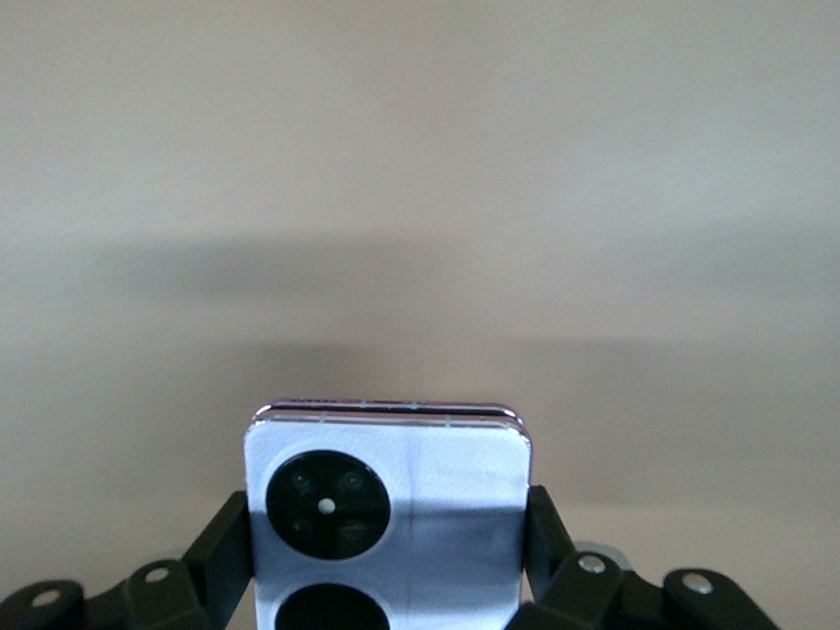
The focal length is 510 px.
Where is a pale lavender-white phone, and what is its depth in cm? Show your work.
Position in the image: (387, 512)
Edges: (250, 515), (524, 515)
Size in pixels = 524 - 250 = 274 px
Actual size ≈ 7.1 cm
Distance from the camera = focal length * actual size / size in pixels = 510 * 7.1 / 274 = 13.2 cm
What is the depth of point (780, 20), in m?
0.231
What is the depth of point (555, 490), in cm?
27.1
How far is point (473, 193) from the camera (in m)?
0.251
